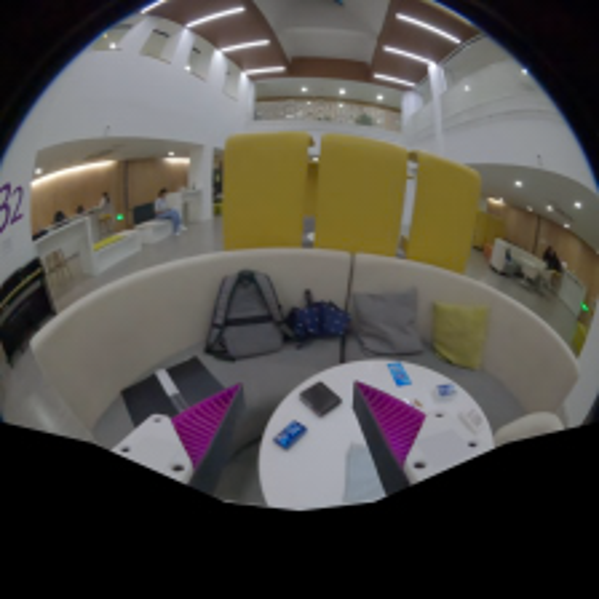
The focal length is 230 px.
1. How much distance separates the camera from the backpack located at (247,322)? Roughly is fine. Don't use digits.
one hundred twenty-five centimetres
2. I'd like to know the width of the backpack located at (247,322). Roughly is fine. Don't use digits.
thirty-eight centimetres
